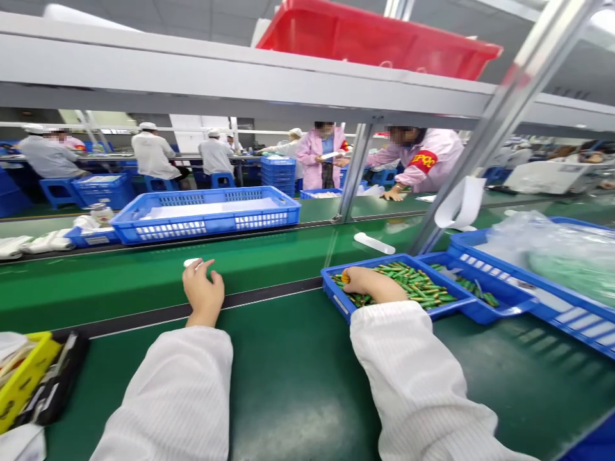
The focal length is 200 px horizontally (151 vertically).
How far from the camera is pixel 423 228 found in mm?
532

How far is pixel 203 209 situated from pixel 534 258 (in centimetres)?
116.4

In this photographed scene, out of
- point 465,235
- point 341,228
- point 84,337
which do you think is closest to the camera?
point 84,337

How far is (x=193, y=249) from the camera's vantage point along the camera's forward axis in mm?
677

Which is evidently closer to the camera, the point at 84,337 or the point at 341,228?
the point at 84,337

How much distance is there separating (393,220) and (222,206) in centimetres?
126.0

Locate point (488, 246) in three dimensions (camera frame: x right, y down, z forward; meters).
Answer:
(0.519, 0.063, 0.633)

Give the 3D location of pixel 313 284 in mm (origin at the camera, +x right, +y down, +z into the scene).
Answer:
(12, 172, 486)

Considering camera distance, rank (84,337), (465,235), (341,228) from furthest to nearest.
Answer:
(341,228), (465,235), (84,337)

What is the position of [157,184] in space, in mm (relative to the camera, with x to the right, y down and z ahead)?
(-2551, -1039, 3156)

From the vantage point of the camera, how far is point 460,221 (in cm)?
42.8

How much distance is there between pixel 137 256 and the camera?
1.993 feet

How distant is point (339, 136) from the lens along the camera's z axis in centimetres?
184.0

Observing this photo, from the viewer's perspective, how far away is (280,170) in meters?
3.08

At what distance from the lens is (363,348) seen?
259 mm

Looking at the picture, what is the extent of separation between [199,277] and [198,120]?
5166 millimetres

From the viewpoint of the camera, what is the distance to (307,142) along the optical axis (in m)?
1.78

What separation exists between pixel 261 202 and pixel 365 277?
2.776 feet

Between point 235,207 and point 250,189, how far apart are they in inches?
5.70

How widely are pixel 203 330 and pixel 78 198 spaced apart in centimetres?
372.6

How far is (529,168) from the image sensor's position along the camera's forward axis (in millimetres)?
1905
